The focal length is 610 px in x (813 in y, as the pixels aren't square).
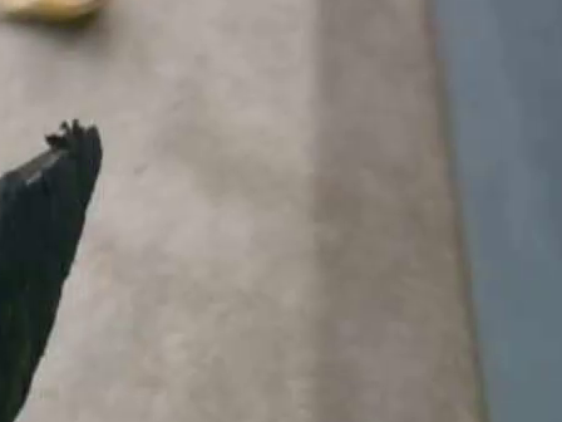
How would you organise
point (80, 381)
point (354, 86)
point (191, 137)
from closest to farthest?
point (80, 381)
point (191, 137)
point (354, 86)

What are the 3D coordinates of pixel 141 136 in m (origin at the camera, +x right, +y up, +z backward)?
(-0.095, 0.039, -0.419)

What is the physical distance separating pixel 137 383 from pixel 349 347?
13.3 centimetres

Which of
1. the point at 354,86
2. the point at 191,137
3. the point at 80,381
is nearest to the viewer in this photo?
the point at 80,381

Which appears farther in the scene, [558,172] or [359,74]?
[359,74]

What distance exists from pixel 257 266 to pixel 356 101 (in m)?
0.168

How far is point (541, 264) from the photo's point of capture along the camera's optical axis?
349 millimetres

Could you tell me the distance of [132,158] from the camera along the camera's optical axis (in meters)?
0.408

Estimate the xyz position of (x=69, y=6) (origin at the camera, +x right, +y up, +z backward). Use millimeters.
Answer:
(-140, 103, -406)

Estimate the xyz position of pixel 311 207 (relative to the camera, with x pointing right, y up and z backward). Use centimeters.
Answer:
(2.3, 0.2, -43.9)

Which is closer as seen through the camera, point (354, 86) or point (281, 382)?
point (281, 382)

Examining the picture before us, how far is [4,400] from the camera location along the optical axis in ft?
0.303

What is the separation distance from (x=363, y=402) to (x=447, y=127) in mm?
223

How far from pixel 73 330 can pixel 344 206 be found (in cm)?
20.0

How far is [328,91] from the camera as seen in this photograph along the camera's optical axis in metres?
0.505

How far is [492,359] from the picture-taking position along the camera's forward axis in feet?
1.304

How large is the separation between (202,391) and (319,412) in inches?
2.74

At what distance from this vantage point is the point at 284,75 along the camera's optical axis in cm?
49.7

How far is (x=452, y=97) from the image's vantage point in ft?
1.666

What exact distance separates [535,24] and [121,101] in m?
0.282

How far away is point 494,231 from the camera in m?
0.409

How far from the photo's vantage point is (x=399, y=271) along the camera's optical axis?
437mm
